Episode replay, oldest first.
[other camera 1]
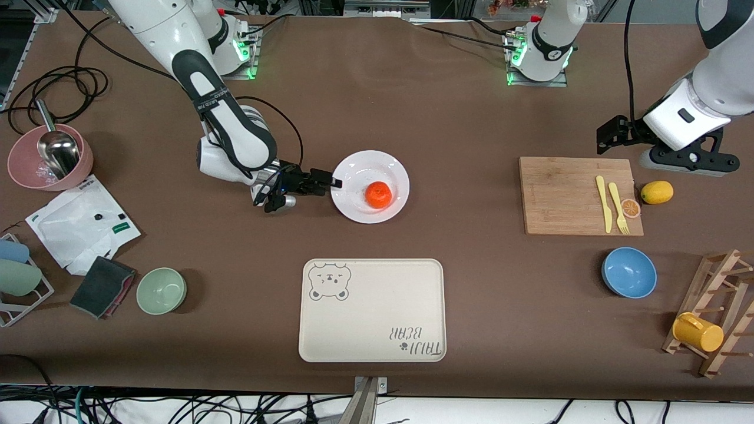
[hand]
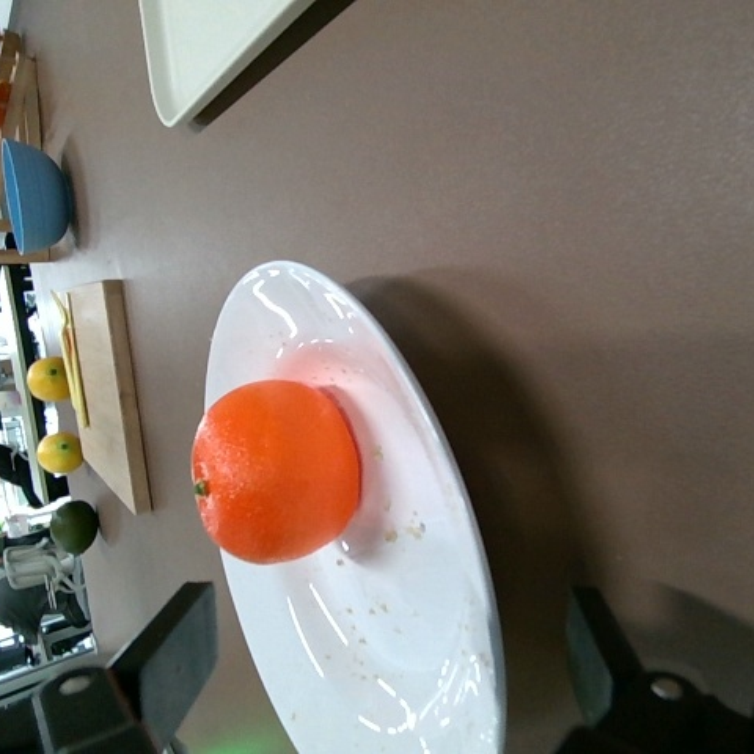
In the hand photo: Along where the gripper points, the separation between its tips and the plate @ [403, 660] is 2.8 in.
